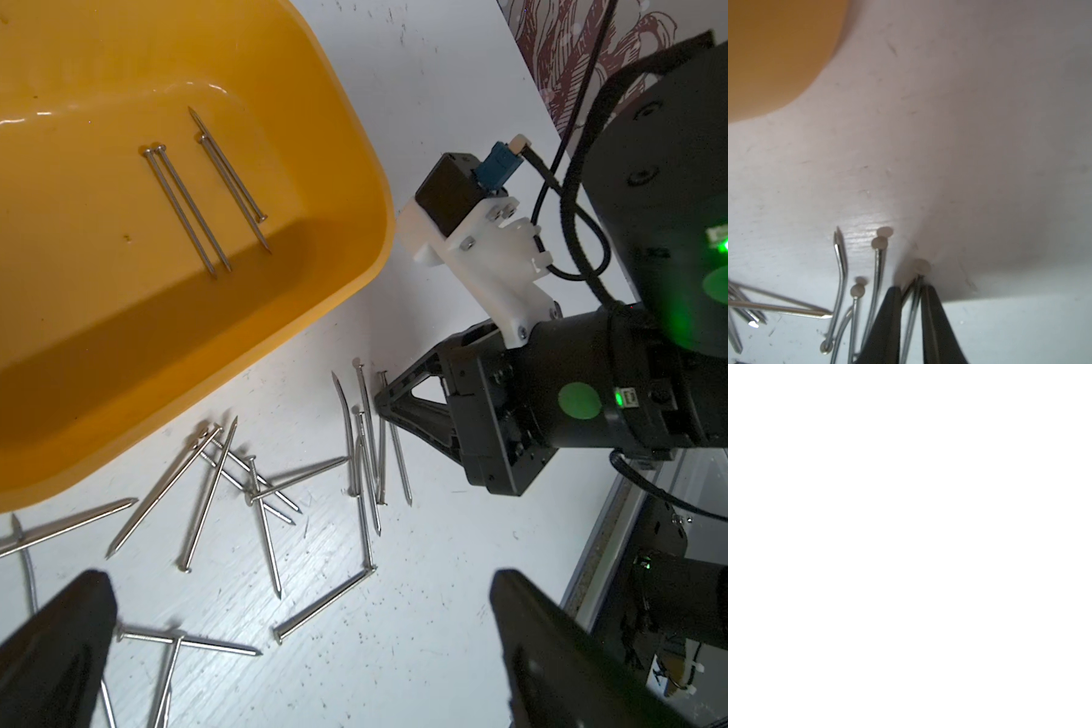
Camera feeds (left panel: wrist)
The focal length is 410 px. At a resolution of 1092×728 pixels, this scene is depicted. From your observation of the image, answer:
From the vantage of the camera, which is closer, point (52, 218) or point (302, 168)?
point (52, 218)

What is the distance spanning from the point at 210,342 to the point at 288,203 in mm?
103

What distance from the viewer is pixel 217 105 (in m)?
0.238

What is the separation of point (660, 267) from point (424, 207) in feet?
0.352

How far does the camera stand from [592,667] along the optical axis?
0.072 meters

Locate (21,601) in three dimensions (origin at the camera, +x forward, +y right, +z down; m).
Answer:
(0.152, -0.142, 0.093)

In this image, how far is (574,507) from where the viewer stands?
40.6 centimetres

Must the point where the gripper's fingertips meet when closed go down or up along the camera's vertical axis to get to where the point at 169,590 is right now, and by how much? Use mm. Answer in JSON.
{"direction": "down", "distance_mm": 54}

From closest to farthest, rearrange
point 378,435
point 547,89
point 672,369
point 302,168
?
point 672,369 < point 302,168 < point 378,435 < point 547,89

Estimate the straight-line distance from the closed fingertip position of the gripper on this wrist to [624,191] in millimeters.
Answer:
126

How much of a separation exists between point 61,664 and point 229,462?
0.478ft

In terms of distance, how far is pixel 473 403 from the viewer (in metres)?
0.196

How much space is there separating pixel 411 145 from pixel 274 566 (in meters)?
0.317

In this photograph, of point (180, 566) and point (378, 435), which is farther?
point (378, 435)

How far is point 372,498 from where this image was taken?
26.8 cm

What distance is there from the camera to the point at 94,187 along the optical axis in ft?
0.620

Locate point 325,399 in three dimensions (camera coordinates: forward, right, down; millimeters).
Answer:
(259, -26, 21)

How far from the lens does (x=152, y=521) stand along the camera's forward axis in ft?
0.614

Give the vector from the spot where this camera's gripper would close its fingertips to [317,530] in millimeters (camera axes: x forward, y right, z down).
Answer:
(146, -15, 43)

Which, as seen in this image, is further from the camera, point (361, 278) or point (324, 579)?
point (324, 579)

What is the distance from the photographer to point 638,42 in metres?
0.494

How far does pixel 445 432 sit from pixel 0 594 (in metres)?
0.213

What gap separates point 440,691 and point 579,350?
0.748ft

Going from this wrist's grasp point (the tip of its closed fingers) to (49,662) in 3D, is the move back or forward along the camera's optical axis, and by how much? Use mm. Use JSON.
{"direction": "back", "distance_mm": 28}

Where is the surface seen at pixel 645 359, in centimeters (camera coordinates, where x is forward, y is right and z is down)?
(17.1, 10.4, -0.2)

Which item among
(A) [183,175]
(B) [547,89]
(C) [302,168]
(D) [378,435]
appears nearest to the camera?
(A) [183,175]

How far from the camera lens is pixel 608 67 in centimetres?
51.5
